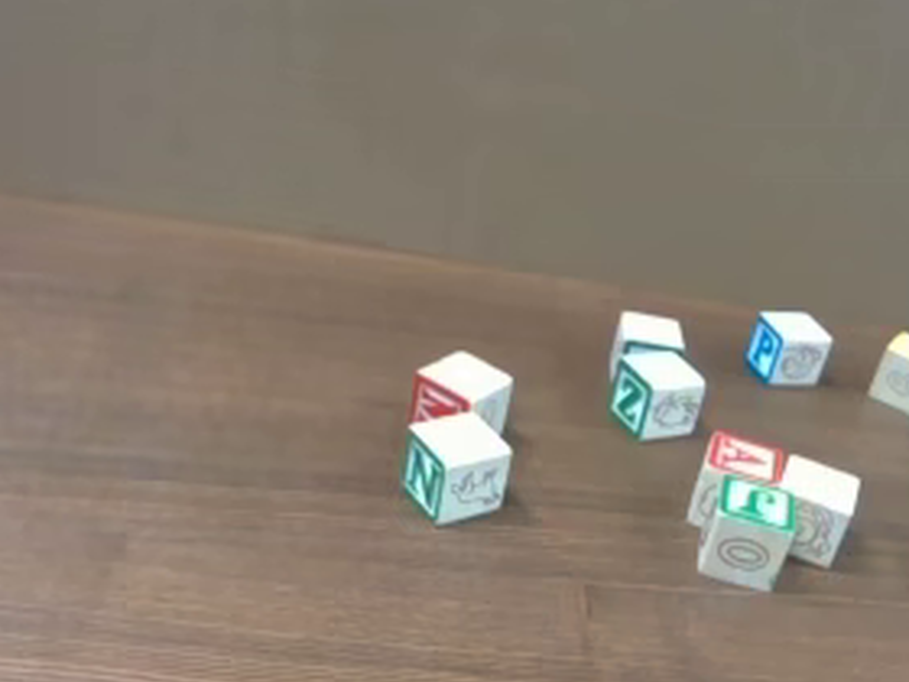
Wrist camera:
Prompt: Judging by the image, how wide do you think the sketch cube near column 459, row 456 is, in inches? Just the number.
Response: 1.6

